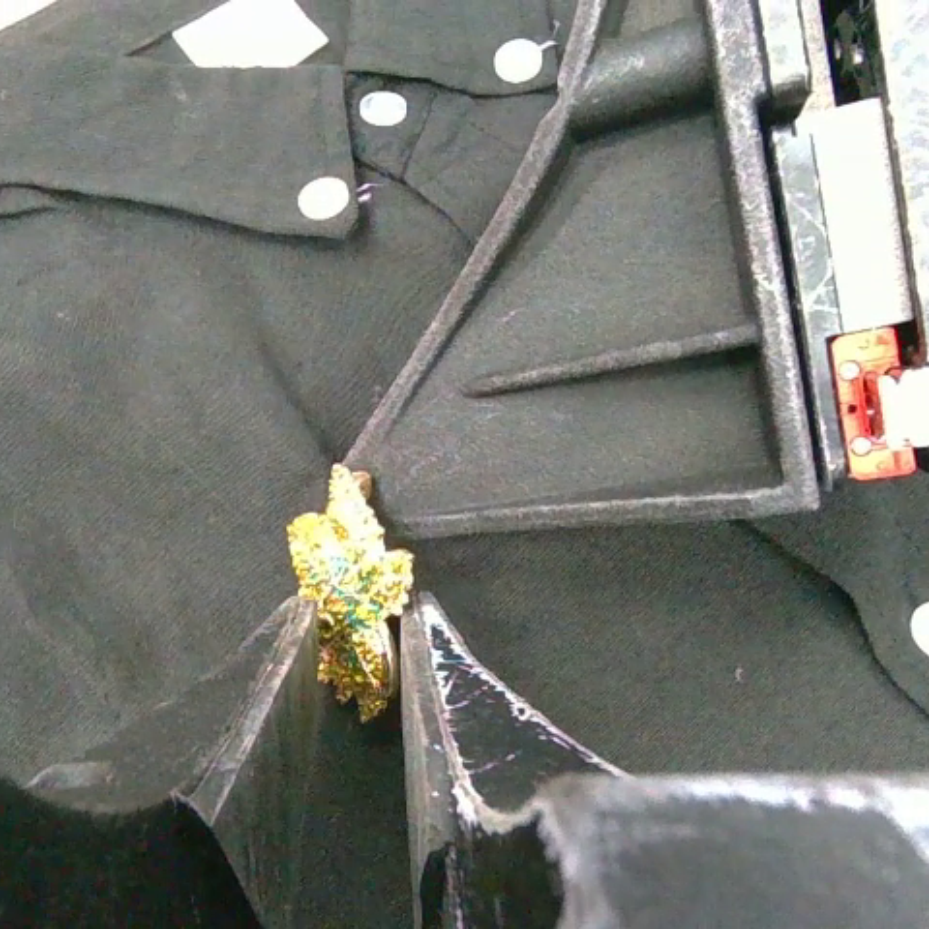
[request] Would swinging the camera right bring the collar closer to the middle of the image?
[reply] no
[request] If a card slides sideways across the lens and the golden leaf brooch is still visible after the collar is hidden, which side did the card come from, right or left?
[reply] left
